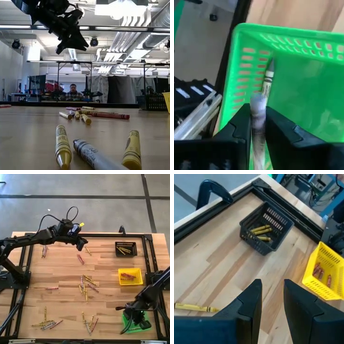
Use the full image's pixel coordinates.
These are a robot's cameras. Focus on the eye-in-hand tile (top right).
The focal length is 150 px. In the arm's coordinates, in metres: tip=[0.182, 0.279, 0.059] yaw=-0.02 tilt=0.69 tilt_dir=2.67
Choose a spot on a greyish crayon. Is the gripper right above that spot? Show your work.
Greyish crayon: at (260, 102)
Going straight down, the gripper lands at: (291, 99)
Offset right in the image ~ 0.009 m (measured parallel to the ground, though from here the point appears left of the landing spot)
Offset up in the image ~ 0.010 m
Image right, in the arm's axes = (cos(yaw), sin(yaw)) = (cos(-0.02), sin(-0.02)) = (1.000, -0.020)
Image up, in the arm's axes = (-sin(yaw), cos(yaw)) = (0.020, 1.000)
Move = offset right * image right + offset up * image up = 0.009 * (1.000, -0.020) + 0.010 * (0.020, 1.000) = (0.009, 0.010) m
Target = tip + move = (0.182, 0.279) + (0.009, 0.010) = (0.191, 0.289) m
Distance to move = sqrt(0.009**2 + 0.010**2) = 0.013 m
Lined up (within 0.02 m)? 0.013 < 0.02, so yes
